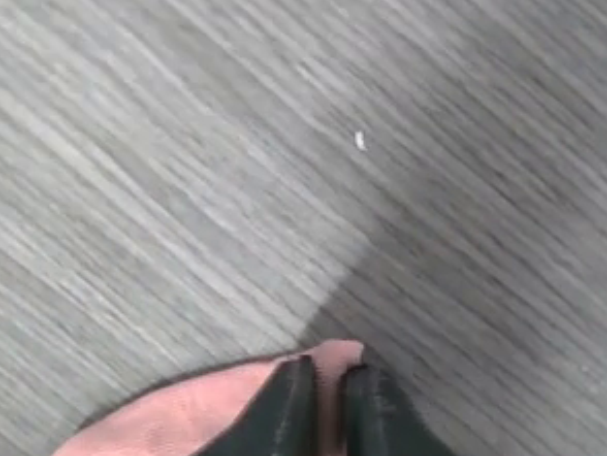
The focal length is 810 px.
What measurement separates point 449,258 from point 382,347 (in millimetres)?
21

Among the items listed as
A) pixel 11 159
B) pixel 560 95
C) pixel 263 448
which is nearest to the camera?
pixel 263 448

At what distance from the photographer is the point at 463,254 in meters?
0.14

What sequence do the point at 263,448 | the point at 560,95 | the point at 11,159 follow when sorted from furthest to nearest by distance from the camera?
the point at 11,159 > the point at 560,95 > the point at 263,448

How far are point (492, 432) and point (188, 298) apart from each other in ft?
0.20

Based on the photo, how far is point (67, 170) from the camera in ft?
0.50

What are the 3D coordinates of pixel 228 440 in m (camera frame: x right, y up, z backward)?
(-0.010, -0.027, -0.103)

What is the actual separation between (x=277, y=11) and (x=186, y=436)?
0.08 meters

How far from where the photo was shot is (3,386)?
16.5 centimetres

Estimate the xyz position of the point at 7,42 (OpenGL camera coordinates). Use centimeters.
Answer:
(-5.3, 3.3, -15.1)

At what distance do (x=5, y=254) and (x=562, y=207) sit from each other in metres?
0.10

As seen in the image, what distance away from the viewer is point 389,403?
0.12 meters

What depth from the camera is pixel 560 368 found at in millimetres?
142

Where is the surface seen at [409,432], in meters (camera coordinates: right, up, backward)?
(0.014, -0.027, -0.104)

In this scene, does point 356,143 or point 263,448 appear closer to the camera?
point 263,448

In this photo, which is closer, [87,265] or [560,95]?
[560,95]

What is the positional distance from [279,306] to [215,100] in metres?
0.04

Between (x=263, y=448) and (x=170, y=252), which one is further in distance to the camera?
(x=170, y=252)

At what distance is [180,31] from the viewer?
14.5 centimetres

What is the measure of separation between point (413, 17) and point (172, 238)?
58 millimetres

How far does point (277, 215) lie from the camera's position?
0.483ft

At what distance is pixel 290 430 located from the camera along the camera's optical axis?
0.347 ft

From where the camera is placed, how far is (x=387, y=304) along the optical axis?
146 millimetres
